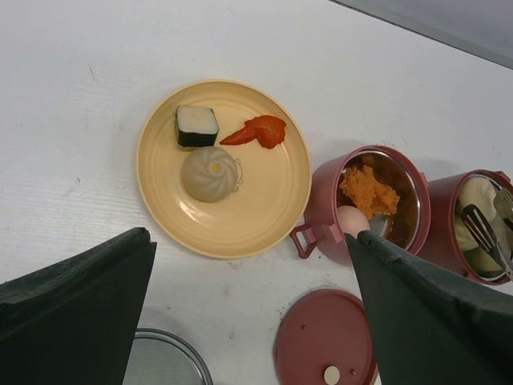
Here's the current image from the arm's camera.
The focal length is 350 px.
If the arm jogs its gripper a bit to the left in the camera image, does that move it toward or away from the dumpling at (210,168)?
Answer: Toward
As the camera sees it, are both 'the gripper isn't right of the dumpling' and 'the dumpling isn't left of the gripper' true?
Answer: No
